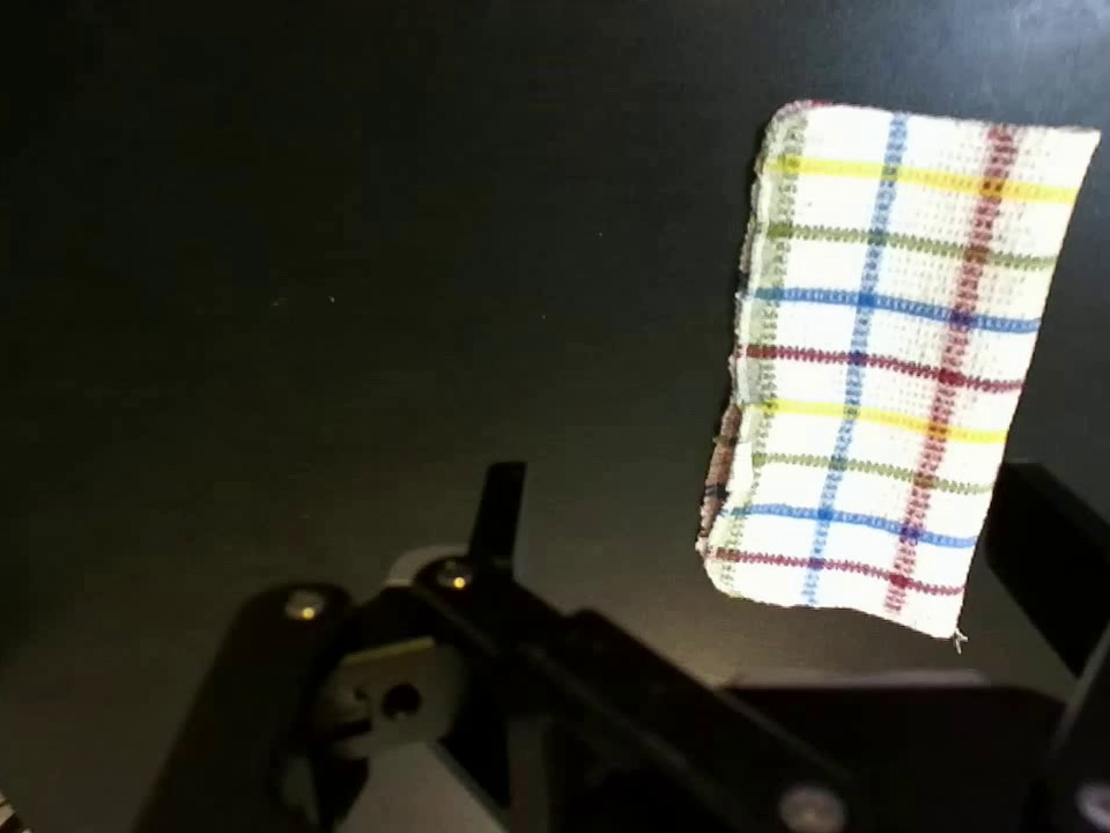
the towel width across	133 millimeters.
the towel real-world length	246 millimeters.
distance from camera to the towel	380 millimeters.
